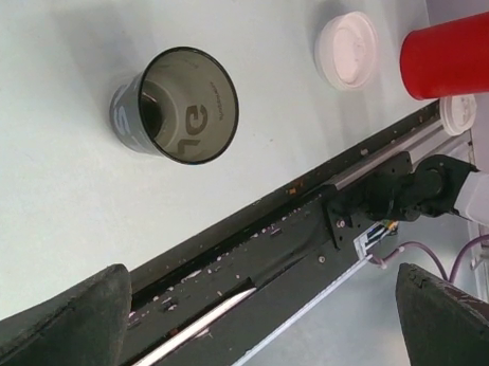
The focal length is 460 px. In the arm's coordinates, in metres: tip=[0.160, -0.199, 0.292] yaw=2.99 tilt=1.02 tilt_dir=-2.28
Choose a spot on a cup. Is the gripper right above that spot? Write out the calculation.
Cup: at (176, 104)
Going straight down, the gripper lands at: (34, 220)
Error right in the picture ~ 0.121 m
Error up in the picture ~ 0.103 m
Picture right, in the arm's axes = (cos(yaw), sin(yaw)) = (cos(2.99), sin(2.99)) = (-0.989, 0.151)
Picture up, in the arm's axes = (-sin(yaw), cos(yaw)) = (-0.151, -0.989)
Move = error right * picture right + error up * picture up = 0.121 * (-0.989, 0.151) + 0.103 * (-0.151, -0.989) = (-0.135, -0.084) m
Goal = tip + move = (0.160, -0.199) + (-0.135, -0.084) = (0.025, -0.283) m
Length of the move = sqrt((-0.135)**2 + (-0.084)**2) = 0.159 m
Lined up (within 0.02 m)? 0.159 >= 0.02, so no
